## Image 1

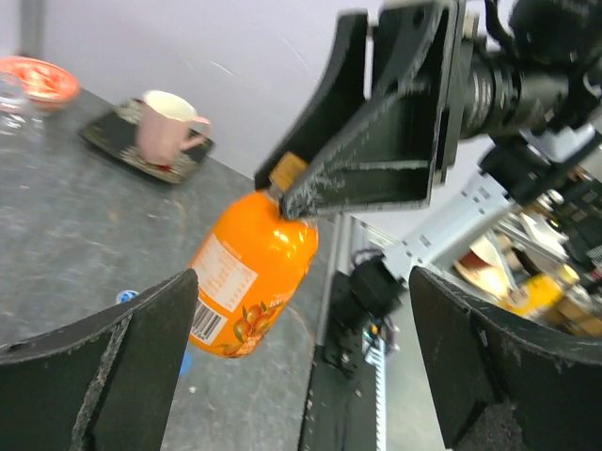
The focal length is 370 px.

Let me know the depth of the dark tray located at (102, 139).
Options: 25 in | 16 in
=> 25 in
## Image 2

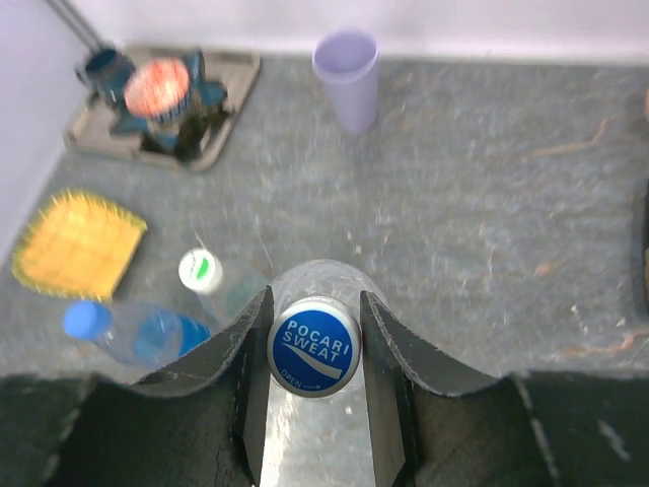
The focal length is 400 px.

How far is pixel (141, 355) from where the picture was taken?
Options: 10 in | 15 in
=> 15 in
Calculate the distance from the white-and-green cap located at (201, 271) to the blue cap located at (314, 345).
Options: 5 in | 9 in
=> 9 in
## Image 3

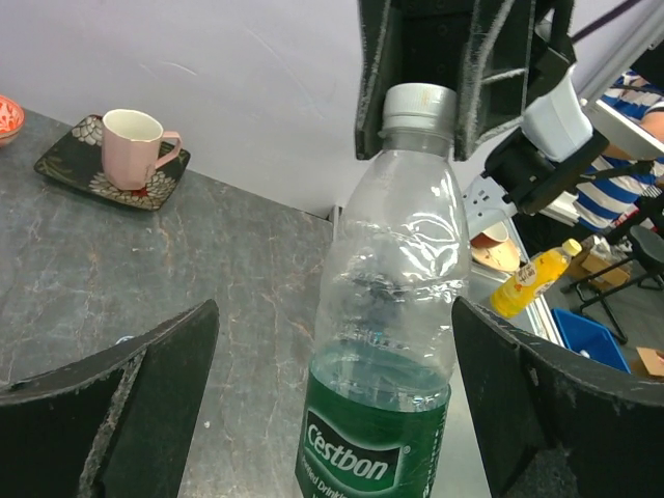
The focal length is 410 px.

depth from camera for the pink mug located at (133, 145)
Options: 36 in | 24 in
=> 24 in
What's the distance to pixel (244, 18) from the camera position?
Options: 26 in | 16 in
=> 26 in
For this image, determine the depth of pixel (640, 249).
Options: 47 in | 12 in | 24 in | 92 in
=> 92 in
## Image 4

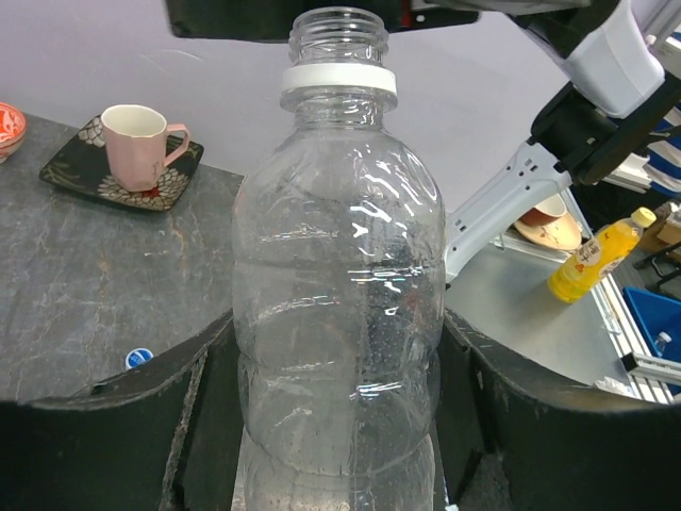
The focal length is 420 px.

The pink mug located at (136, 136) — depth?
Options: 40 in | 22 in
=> 22 in
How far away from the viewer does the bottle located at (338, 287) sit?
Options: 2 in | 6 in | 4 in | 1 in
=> 4 in
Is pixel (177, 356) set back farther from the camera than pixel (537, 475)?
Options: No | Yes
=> Yes
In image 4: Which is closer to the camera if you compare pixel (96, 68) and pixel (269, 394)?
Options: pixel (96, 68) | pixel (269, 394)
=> pixel (269, 394)
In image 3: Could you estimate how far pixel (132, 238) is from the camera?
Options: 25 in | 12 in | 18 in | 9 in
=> 25 in
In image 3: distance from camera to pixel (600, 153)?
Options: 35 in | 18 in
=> 18 in
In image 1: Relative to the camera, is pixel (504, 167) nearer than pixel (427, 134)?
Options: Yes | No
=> No
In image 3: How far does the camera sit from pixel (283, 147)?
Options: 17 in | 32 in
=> 32 in
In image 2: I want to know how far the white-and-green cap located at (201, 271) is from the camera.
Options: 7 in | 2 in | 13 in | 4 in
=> 13 in
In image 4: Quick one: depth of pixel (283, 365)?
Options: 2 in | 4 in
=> 4 in
